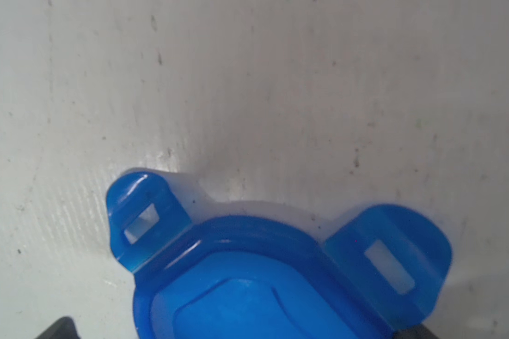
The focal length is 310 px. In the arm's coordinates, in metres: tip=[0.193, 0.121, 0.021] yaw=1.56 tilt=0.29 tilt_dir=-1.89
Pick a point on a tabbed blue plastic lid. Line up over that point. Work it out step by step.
Tabbed blue plastic lid: pixel (255, 313)
Where the gripper would land: (223, 330)
Error right in the image ≈ 0.010 m
Error up in the image ≈ 0.008 m
Image right, in the arm's axes = (cos(yaw), sin(yaw)) = (cos(1.56), sin(1.56)) = (0.011, 1.000)
Image up, in the arm's axes = (-sin(yaw), cos(yaw)) = (-1.000, 0.011)
Move = error right × image right + error up × image up = 0.010 × (0.011, 1.000) + 0.008 × (-1.000, 0.011) = (-0.008, 0.010) m
New position = tip + move = (0.193, 0.121) + (-0.008, 0.010) = (0.185, 0.131) m
Distance to move = √((-0.008)² + 0.010²) = 0.013 m
Lined up already (within 0.02 m)? 0.013 < 0.02, so yes
